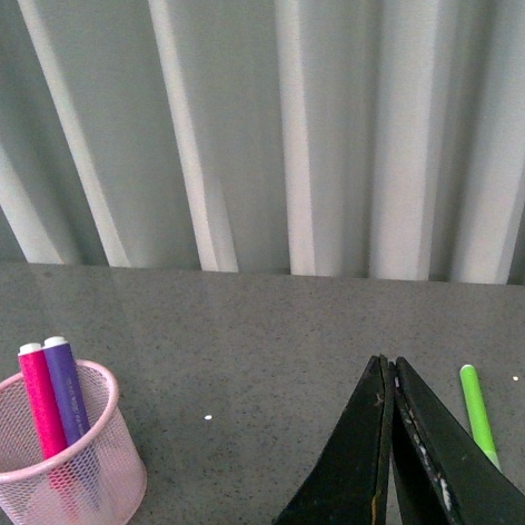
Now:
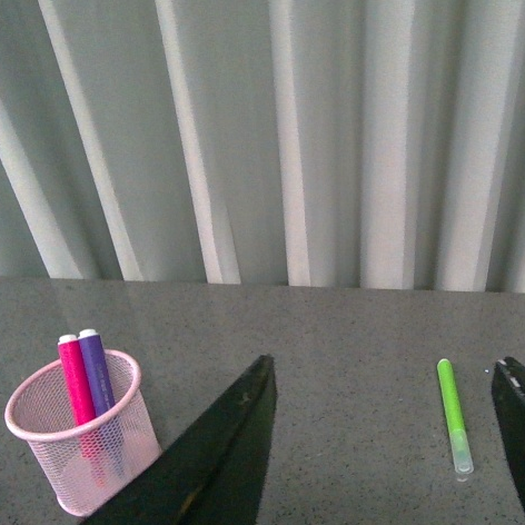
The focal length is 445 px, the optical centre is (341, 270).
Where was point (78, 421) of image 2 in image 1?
[44, 447]
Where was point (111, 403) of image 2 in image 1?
[85, 425]
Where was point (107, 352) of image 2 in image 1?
[79, 362]
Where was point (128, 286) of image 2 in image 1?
[113, 273]
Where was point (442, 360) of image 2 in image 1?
[465, 366]
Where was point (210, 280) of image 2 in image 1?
[204, 267]
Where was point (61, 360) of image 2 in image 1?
[23, 374]
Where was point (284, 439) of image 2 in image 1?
[288, 460]
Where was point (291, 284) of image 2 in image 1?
[294, 272]
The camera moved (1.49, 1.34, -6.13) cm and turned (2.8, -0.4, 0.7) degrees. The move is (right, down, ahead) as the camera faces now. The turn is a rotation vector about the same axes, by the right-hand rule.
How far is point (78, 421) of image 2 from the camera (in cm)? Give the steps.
Same point in image 1: (44, 447)
Lens distortion: small
With the camera's turn undone = (44, 447) rotated by (-2.8, 0.4, -0.7) degrees = (45, 476)
Disparity in y = 476 - 421 = 55 px
Pixels from centre = 476 - 270 = 206 px
Depth = (focal length × move down - pixels from centre × move ahead) / disparity = (445 × 1.34 - 206 × (-6.13)) / 55 = (596.3 - (-1262.78)) / 55 = 1859.08 / 55 = 33.8 cm
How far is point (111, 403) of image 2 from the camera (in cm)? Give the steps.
Same point in image 1: (85, 425)
Lens distortion: small
With the camera's turn undone = (85, 425) rotated by (-2.8, 0.4, -0.7) degrees = (86, 452)
Disparity in y = 452 - 403 = 49 px
Pixels from centre = 452 - 270 = 182 px
Depth = (focal length × move down - pixels from centre × move ahead) / disparity = (445 × 1.34 - 182 × (-6.13)) / 49 = (596.3 - (-1115.66)) / 49 = 1711.96 / 49 = 34.9 cm
